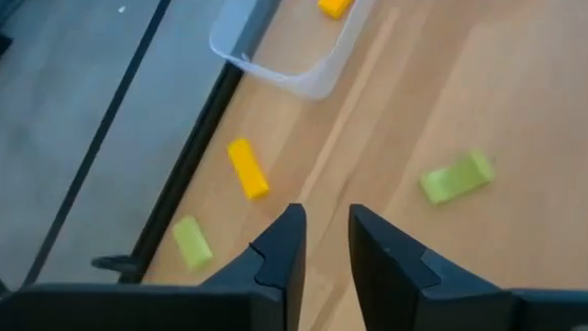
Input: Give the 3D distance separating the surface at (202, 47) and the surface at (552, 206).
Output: Around 147.5cm
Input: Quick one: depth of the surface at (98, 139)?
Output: Around 161.8cm
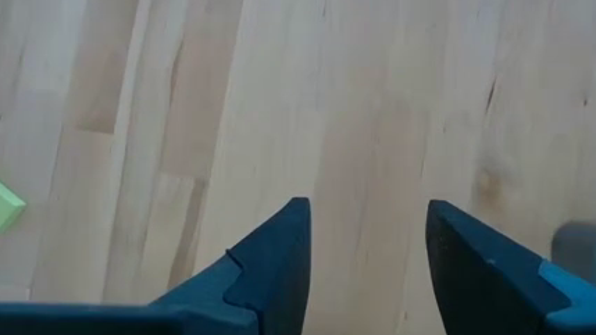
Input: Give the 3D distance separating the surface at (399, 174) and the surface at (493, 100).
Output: Around 11.0cm
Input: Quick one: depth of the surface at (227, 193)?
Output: Around 41.1cm
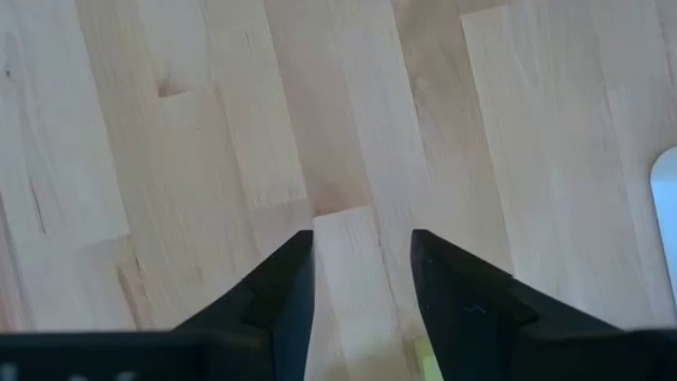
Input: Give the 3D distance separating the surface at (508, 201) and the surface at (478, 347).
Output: Around 24.9cm
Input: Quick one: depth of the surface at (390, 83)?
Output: Around 28.8cm
